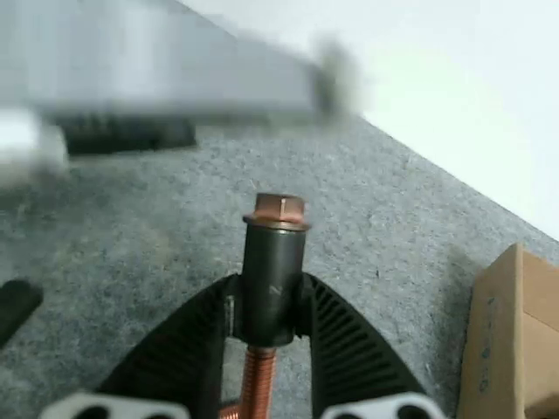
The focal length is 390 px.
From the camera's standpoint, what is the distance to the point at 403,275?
298 millimetres

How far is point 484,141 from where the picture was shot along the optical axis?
416mm

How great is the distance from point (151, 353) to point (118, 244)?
0.537 feet

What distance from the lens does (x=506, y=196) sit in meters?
0.43

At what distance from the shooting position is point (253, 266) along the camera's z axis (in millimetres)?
121

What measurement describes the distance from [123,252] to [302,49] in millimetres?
352

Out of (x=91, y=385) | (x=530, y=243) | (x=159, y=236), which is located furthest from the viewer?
(x=530, y=243)

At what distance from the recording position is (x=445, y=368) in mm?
249

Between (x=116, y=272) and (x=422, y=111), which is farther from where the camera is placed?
(x=422, y=111)

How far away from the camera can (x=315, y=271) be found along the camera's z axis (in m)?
0.27

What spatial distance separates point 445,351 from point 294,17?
39.5cm

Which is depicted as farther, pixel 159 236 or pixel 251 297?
pixel 159 236

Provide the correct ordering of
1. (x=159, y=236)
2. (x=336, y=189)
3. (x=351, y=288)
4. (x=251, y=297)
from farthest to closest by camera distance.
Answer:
(x=336, y=189) > (x=351, y=288) > (x=159, y=236) > (x=251, y=297)

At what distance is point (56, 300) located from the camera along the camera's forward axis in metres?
0.20

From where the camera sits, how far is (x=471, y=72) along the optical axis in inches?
15.57

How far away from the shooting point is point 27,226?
0.22 m

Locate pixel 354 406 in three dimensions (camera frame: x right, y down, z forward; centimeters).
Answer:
(1.2, 3.8, 7.6)

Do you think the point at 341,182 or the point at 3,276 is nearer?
the point at 3,276

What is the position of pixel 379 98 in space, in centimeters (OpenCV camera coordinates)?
(10.4, -12.9, 45.4)

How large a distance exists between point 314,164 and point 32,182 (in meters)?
0.22

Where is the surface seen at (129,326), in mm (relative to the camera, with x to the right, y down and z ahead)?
(-81, 59, 202)

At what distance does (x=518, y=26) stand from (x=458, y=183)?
159 mm

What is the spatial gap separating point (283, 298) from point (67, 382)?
12.1 centimetres
